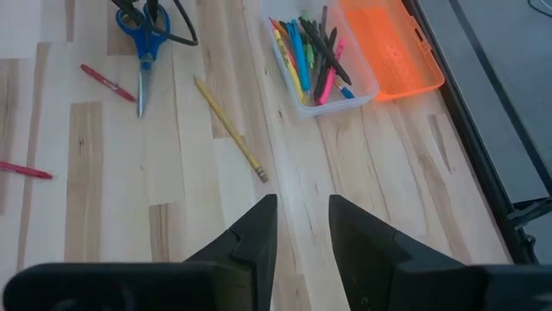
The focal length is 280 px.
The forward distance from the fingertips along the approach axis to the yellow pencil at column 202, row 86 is 32 centimeters.
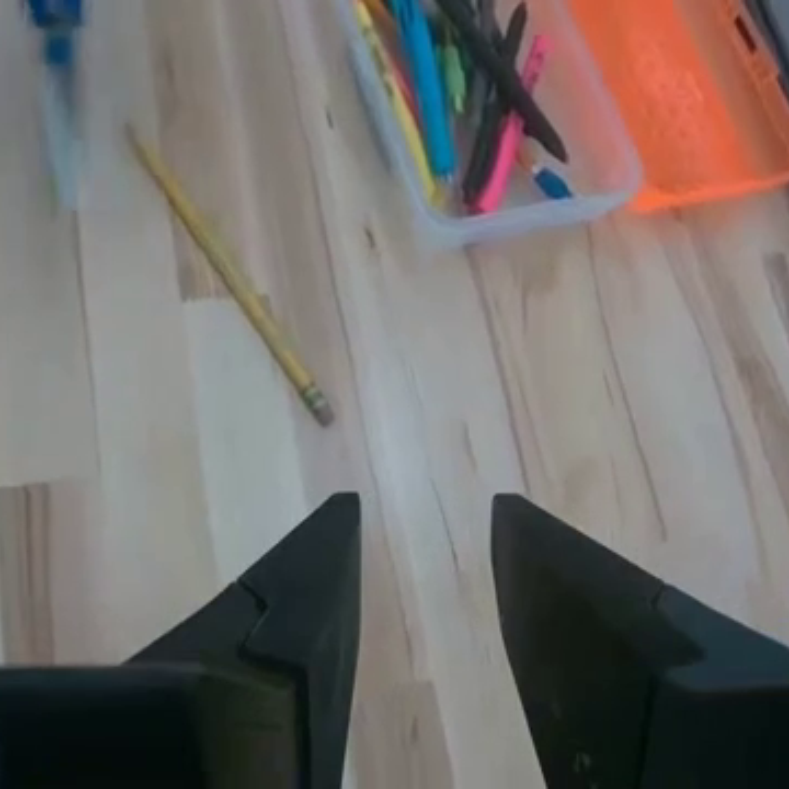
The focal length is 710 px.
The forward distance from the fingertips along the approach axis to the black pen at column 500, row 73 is 35 centimeters.
